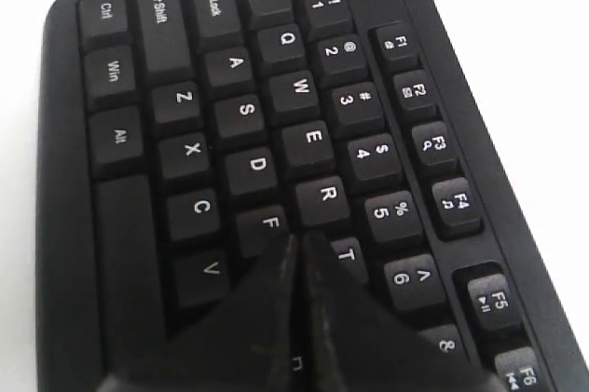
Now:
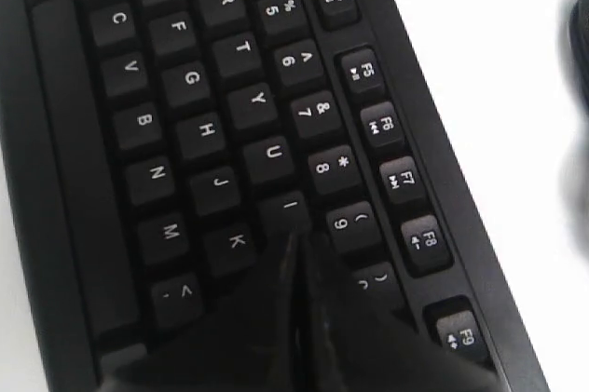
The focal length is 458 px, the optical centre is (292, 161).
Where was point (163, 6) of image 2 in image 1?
[253, 194]
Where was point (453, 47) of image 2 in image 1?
[574, 255]
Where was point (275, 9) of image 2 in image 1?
[384, 211]
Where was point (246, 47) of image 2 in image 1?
[350, 254]
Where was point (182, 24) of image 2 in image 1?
[274, 219]
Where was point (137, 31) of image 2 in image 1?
[221, 222]
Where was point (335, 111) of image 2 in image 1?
[463, 353]
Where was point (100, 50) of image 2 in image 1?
[176, 244]
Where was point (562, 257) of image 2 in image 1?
out of view
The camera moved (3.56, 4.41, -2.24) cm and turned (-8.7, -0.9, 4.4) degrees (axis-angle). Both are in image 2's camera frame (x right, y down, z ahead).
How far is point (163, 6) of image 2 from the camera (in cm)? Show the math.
Same point in image 1: (253, 194)
Lens distortion: small
Corrected for the turn = (253, 194) rotated by (8.7, 0.9, -4.4) degrees = (260, 127)
Disparity in y = 127 - 6 = 121 px
Pixels from centre = 127 - 161 = -34 px
Depth = (focal length * move down - pixels from centre * move ahead) / disparity = (458 * 4.41 - (-34) * (-2.24)) / 121 = (2019.78 - 76.16) / 121 = 1943.62 / 121 = 16.1 cm
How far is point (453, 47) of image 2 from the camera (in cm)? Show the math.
Same point in image 1: (574, 255)
Lens distortion: small
Corrected for the turn = (574, 255) rotated by (8.7, 0.9, -4.4) degrees = (583, 163)
Disparity in x = 583 - 453 = 130 px
Pixels from centre = 583 - 292 = 291 px
Depth = (focal length * move right - pixels from centre * move ahead) / disparity = (458 * 3.56 - 291 * (-2.24)) / 130 = (1630.48 - (-651.84)) / 130 = 2282.32 / 130 = 17.6 cm
